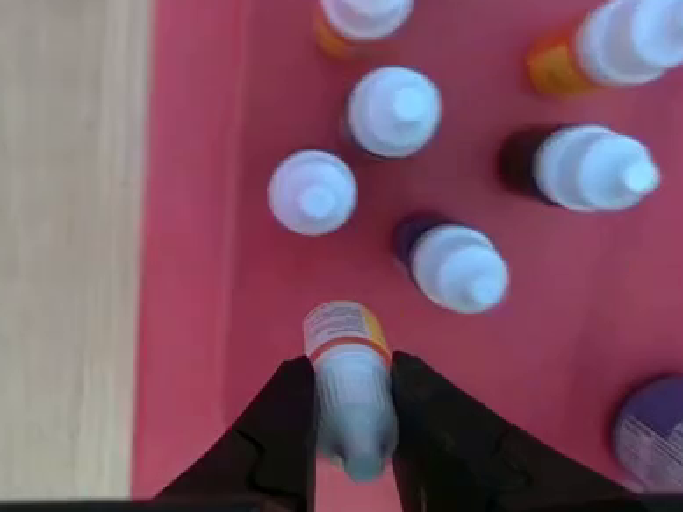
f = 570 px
(1) Is the distance from the camera to the spot at [269, 53] smaller than the distance from the camera to the orange label at pixel [345, 332]? True or false?
Solution: False.
(2) depth from camera for the spot at [113, 265]
[cm] Round it.
Solution: Estimated at 15 cm.
(3) How far does the camera sit from the spot at [496, 13], in cm? Round it.
Solution: Maybe 15 cm.
(4) Tell me the distance from the viewpoint to the spot at [587, 358]. [cm] Round it.
Solution: The spot at [587, 358] sits about 17 cm away.
